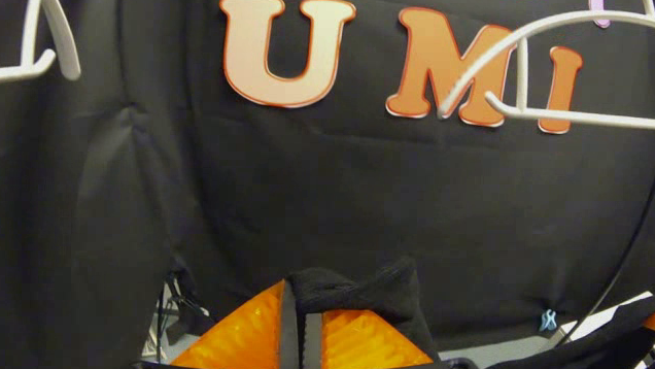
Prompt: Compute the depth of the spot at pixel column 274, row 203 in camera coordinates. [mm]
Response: Roughly 890mm.

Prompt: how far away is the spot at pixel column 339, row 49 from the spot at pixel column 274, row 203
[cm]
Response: roughly 48.7cm

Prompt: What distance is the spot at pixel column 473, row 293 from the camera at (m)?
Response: It's roughly 1.029m from the lens.

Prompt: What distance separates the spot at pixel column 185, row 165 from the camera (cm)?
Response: 83.8cm.

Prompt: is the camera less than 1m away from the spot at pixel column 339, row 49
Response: yes

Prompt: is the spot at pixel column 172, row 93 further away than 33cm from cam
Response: yes

